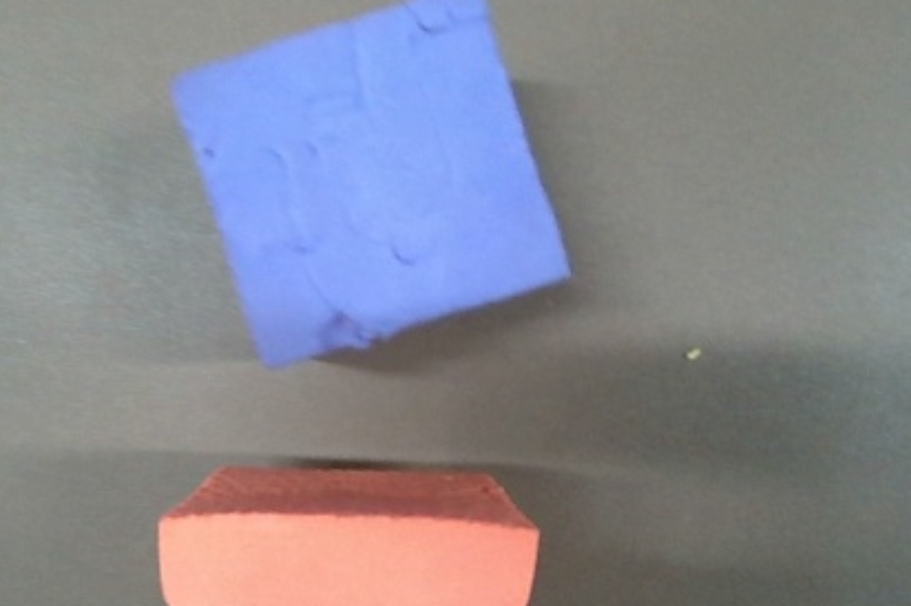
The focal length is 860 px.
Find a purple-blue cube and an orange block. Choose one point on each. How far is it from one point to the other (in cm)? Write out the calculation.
Purple-blue cube: at (370, 173), depth: about 16.0 cm
Orange block: at (348, 571), depth: about 13.3 cm
Difference across the image: about 6.7 cm
Depth difference = 16.0 - 13.3 = 2.7 cm
Straight-line distance = sqrt(difference across the image^2 + depth difference^2) = sqrt(6.7^2 + 2.7^2) = 7.2 cm
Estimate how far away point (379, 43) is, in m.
0.159
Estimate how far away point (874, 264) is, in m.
0.218
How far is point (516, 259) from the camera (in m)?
0.161
